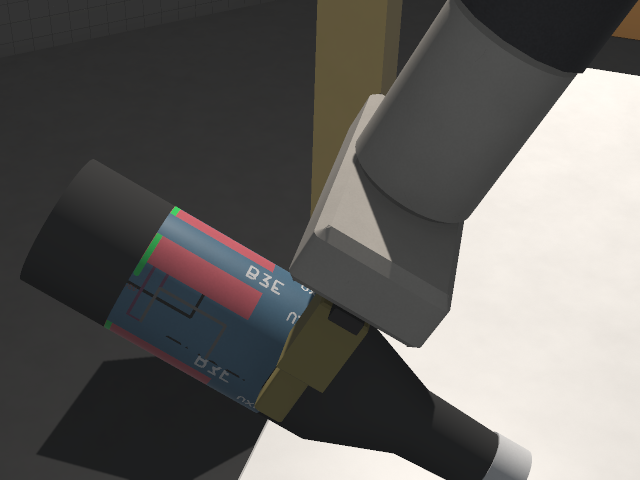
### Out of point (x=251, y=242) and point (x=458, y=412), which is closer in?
Point (x=458, y=412) is nearer.

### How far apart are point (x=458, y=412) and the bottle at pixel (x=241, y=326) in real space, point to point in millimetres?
Best guess: 107 millimeters.

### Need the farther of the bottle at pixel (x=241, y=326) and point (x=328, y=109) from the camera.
Point (x=328, y=109) sits farther back.

